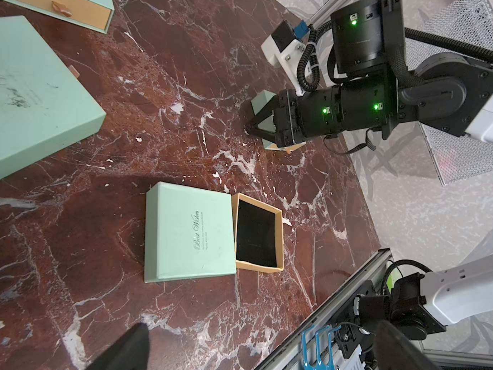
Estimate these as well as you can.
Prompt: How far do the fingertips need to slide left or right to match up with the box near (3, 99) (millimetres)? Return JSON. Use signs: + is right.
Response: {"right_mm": -190}

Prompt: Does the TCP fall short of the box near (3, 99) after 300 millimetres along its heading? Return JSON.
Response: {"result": false}

